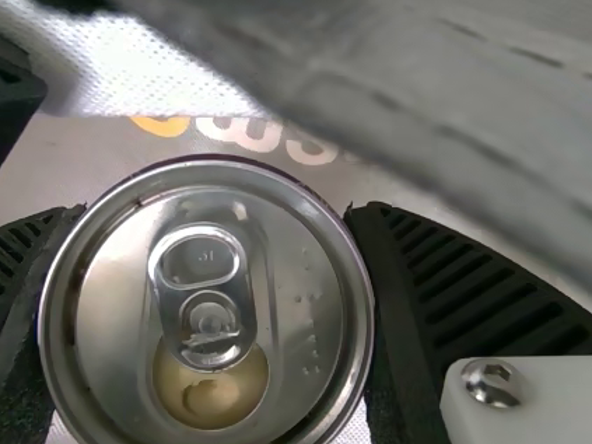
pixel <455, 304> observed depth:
8.8 cm
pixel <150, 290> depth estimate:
9.0 cm
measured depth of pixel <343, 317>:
9.3 cm
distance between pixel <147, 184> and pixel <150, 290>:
1.8 cm
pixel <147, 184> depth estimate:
9.0 cm
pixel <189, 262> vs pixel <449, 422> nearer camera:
pixel <449, 422>
